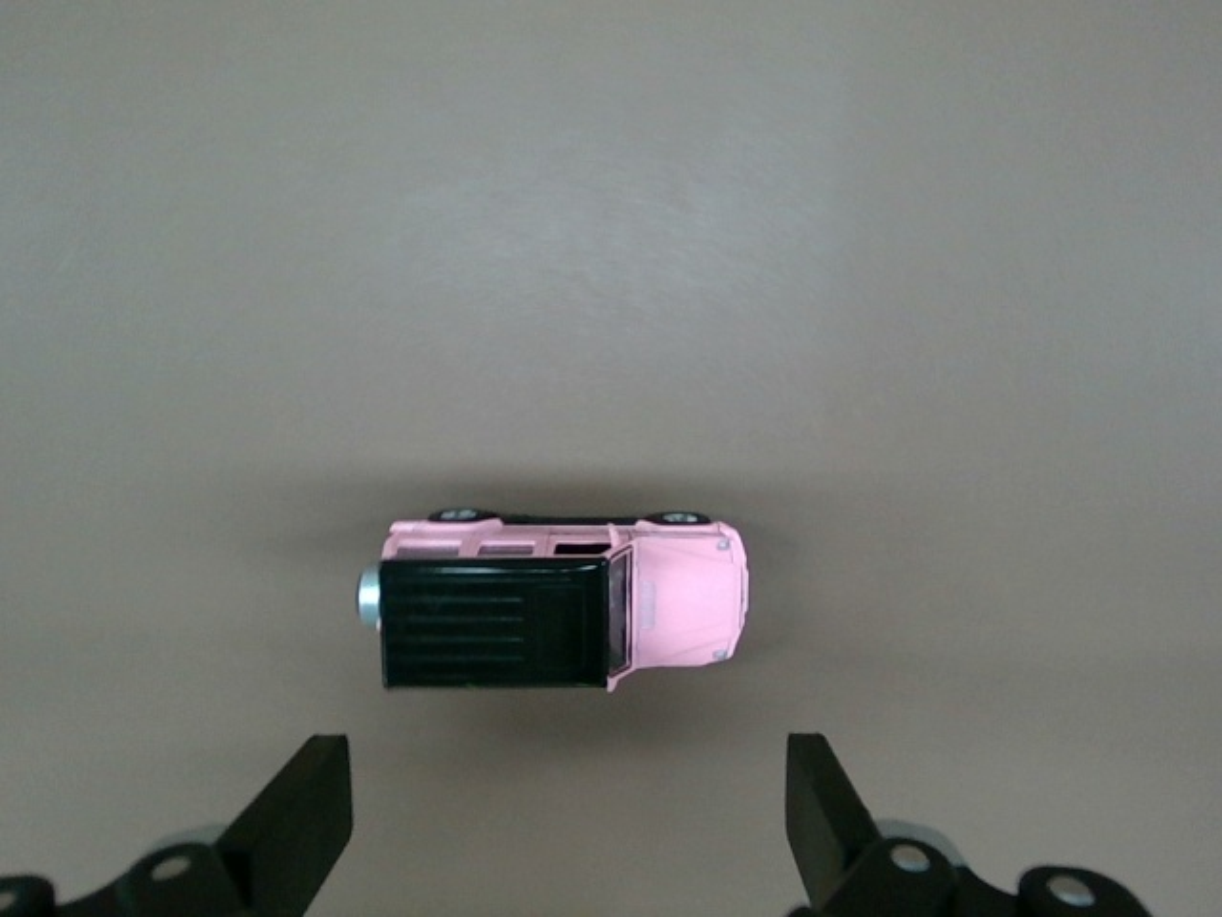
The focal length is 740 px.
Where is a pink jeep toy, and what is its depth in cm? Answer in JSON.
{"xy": [482, 600], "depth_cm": 22.3}
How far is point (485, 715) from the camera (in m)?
0.279
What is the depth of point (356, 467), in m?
0.263
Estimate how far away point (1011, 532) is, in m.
0.278
